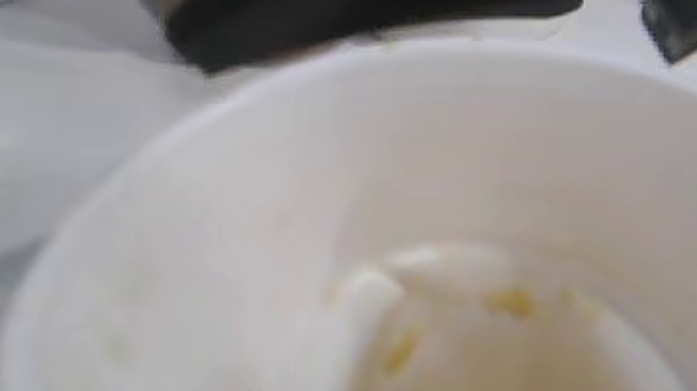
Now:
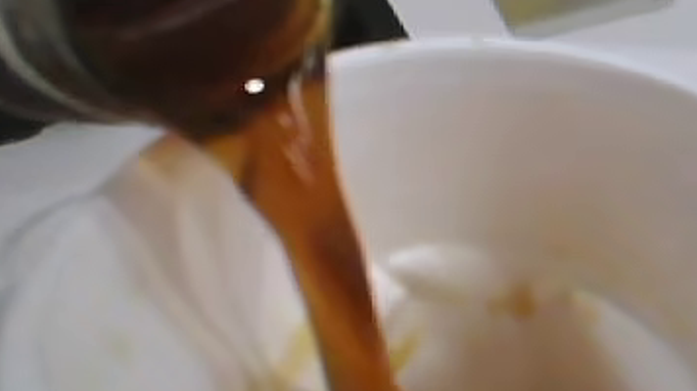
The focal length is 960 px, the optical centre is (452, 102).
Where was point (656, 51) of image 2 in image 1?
out of view
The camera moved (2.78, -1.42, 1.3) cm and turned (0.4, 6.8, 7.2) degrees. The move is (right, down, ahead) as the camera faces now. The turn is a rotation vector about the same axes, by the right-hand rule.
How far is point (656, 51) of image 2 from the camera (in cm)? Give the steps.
In image 1: out of view, so can't triangulate
Depth by eye ~ 36.9 cm
